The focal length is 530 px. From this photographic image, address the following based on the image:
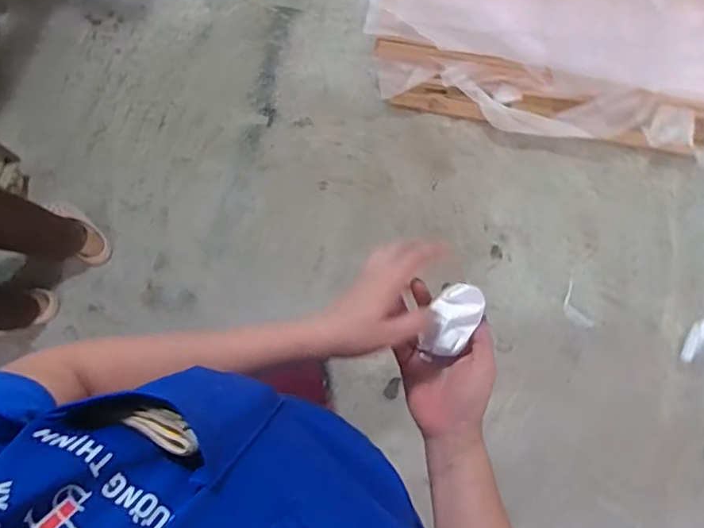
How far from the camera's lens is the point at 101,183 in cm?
151.3

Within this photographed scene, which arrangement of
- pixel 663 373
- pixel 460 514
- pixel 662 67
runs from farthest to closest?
pixel 663 373 > pixel 662 67 > pixel 460 514

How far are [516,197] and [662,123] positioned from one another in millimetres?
422

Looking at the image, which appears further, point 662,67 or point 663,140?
point 663,140

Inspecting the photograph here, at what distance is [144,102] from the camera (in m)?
1.60

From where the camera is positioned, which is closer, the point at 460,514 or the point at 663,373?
the point at 460,514

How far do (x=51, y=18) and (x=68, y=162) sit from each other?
51.8 centimetres

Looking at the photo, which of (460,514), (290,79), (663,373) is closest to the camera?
(460,514)

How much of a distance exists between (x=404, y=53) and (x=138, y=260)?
2.985 ft

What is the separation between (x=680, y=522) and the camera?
4.308 ft

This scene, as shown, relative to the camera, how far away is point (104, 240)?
142.8 centimetres

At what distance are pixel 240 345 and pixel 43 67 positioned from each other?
5.262ft

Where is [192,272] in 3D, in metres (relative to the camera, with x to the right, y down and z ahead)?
(-0.442, 0.022, 1.459)

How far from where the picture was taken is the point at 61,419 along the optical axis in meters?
0.25

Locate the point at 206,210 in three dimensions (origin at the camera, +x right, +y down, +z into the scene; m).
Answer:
(-0.415, -0.153, 1.494)

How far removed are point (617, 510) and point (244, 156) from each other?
4.420 feet

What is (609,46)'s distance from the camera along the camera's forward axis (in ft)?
3.86

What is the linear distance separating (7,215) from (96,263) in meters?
0.28

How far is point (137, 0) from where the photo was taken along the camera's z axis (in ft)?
5.56

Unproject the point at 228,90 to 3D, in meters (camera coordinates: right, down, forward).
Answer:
(-0.387, -0.543, 1.614)

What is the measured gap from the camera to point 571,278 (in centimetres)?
145.6

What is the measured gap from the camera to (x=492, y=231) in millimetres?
1496
